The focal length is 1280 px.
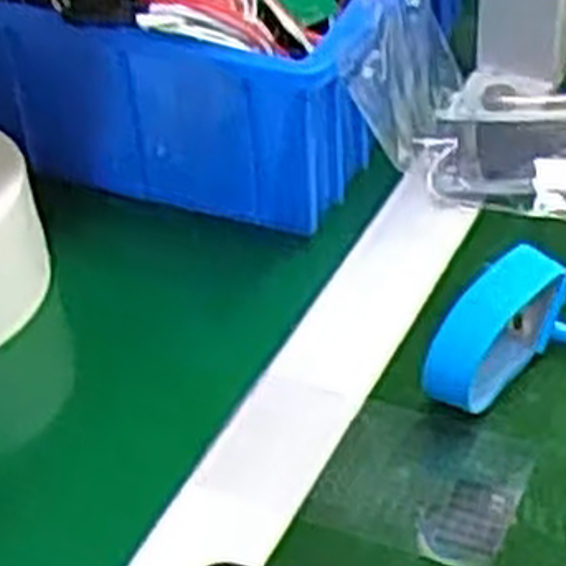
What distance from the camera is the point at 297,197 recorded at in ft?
1.752

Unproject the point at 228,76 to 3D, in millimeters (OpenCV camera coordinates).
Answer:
(-20, -78, 501)

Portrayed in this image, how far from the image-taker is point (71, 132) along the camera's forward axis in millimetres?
559

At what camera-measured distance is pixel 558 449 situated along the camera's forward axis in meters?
0.437

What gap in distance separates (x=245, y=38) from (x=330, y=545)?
20.3 centimetres

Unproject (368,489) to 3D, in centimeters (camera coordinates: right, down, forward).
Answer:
(2.9, 7.0, 43.0)

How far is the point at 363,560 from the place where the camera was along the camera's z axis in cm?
40.7

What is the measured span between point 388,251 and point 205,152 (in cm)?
8.6

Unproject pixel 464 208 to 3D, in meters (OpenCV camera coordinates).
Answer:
(0.075, -0.030, 0.529)

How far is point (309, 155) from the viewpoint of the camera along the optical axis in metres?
0.519

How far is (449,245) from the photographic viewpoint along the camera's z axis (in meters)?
0.517

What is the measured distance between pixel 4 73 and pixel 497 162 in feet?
0.697

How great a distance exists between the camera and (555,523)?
0.413 metres

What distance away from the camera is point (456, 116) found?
1.950 ft

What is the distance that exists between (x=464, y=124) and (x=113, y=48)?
156mm

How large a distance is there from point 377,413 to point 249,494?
0.058m

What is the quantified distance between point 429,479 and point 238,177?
167 mm

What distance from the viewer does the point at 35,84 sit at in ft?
1.803
